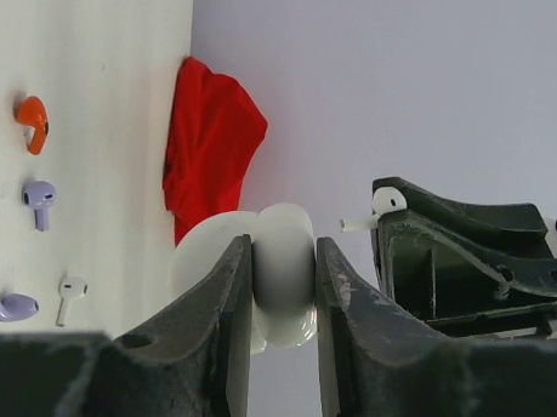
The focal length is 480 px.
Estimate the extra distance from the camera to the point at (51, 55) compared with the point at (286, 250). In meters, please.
0.126 m.
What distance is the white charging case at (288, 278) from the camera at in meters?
0.142 m.
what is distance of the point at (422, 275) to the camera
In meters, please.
0.246 m.
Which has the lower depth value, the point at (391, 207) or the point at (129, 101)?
The point at (391, 207).
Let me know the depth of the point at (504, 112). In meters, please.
0.817 m.
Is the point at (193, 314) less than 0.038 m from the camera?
No.
